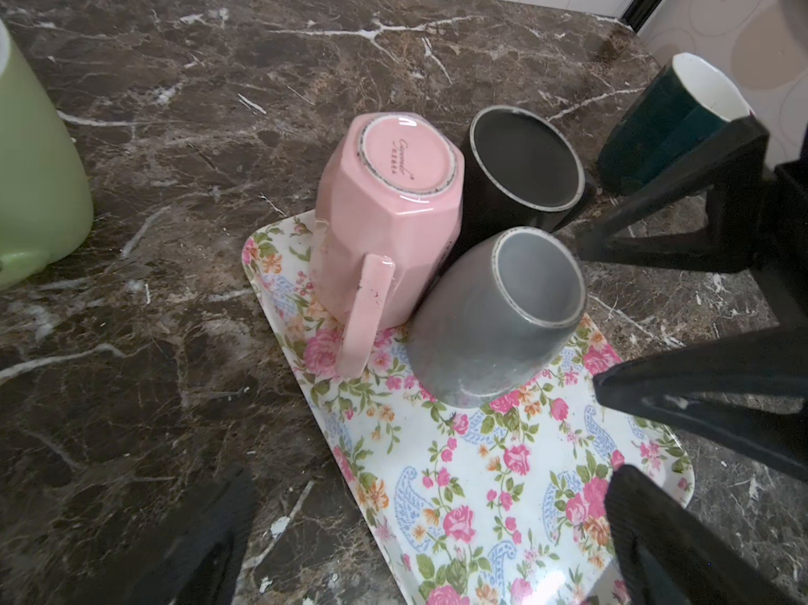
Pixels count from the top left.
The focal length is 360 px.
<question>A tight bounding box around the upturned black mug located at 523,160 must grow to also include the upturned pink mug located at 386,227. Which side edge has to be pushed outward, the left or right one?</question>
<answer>left</answer>
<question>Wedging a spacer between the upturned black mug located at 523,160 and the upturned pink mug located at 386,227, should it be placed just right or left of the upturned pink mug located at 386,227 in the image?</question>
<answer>right</answer>
